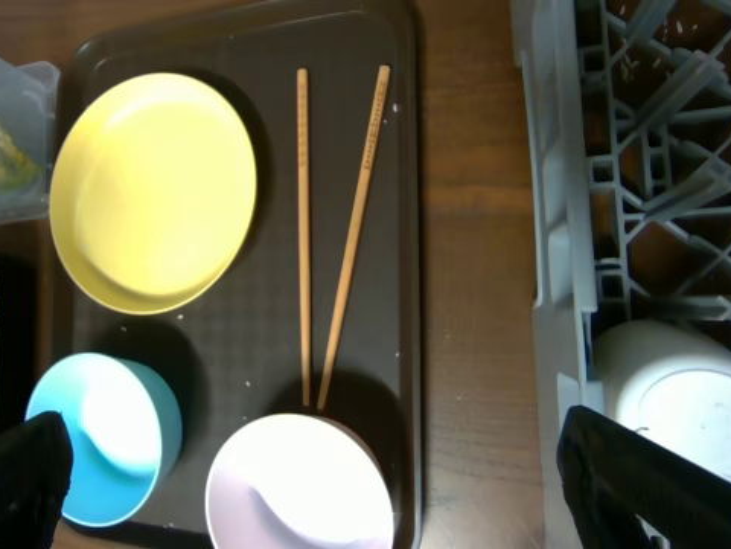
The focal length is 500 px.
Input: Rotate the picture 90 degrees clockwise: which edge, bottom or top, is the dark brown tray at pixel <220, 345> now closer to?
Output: Top
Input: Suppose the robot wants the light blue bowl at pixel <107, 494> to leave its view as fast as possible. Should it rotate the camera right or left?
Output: Right
